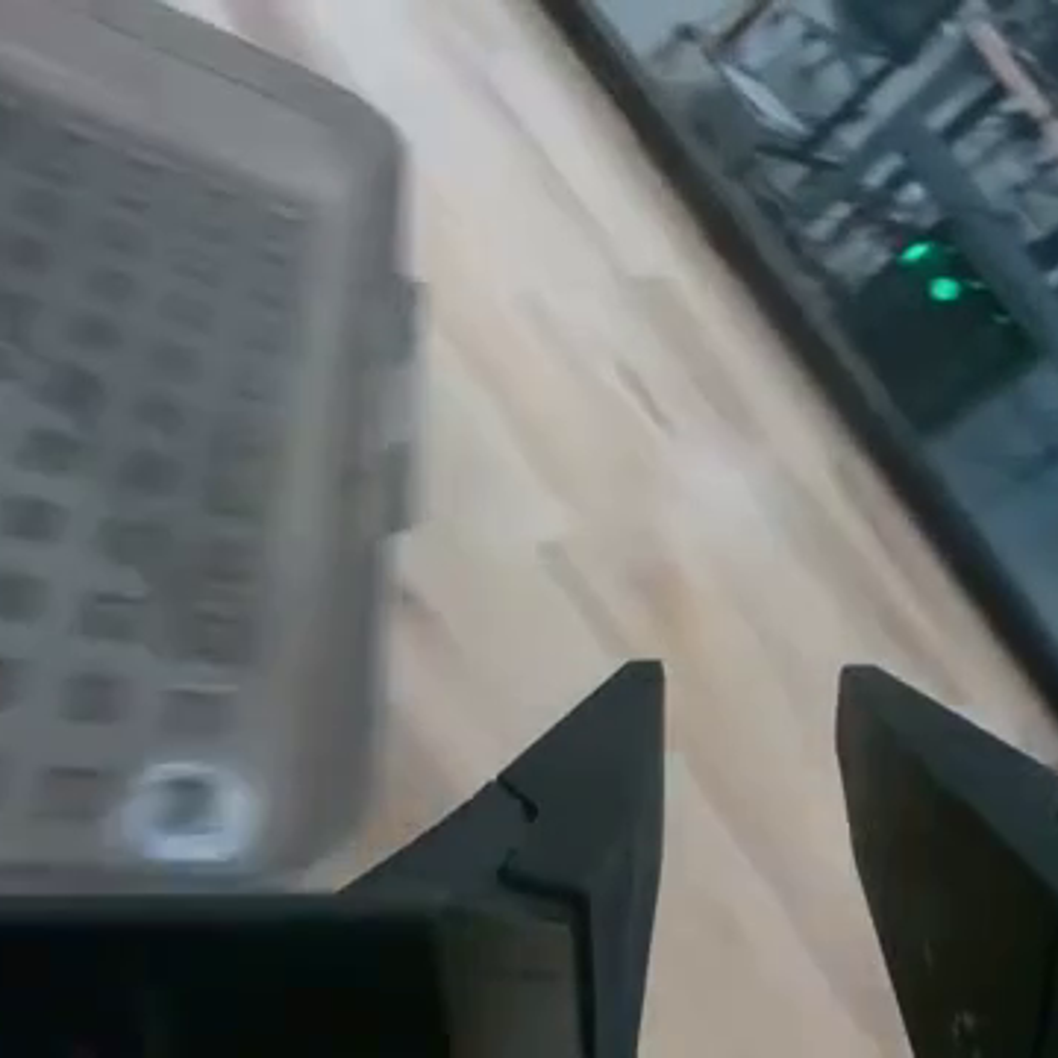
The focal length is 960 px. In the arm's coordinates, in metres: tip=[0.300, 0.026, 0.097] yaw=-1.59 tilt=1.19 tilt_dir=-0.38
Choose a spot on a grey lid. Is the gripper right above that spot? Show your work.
Grey lid: pixel (1, 468)
Where the gripper would land: (293, 940)
Error right in the image ≈ -0.080 m
Error up in the image ≈ 0.075 m
Image right, in the arm's axes = (cos(yaw), sin(yaw)) = (cos(-1.59), sin(-1.59)) = (-0.019, -1.000)
Image up, in the arm's axes = (-sin(yaw), cos(yaw)) = (1.000, -0.019)
Move = error right × image right + error up × image up = -0.080 × (-0.019, -1.000) + 0.075 × (1.000, -0.019) = (0.077, 0.079) m
Goal = tip + move = (0.300, 0.026) + (0.077, 0.079) = (0.377, 0.105) m
Length of the move = √(0.077² + 0.079²) = 0.110 m
Lined up (within 0.02 m)? 0.110 ≥ 0.02, so no
